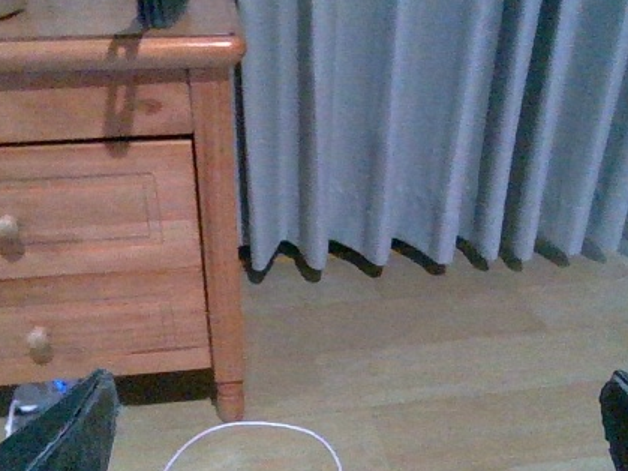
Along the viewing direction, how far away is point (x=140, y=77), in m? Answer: Relative to the camera, point (x=140, y=77) sits at a depth of 0.551 m.
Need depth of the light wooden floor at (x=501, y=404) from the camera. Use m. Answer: The depth of the light wooden floor at (x=501, y=404) is 0.883 m.
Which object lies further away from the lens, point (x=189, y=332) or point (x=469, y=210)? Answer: Of point (x=189, y=332) and point (x=469, y=210), the one sitting further away is point (x=469, y=210).
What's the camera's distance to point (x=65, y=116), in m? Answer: The distance between the lens and point (x=65, y=116) is 0.554 m.
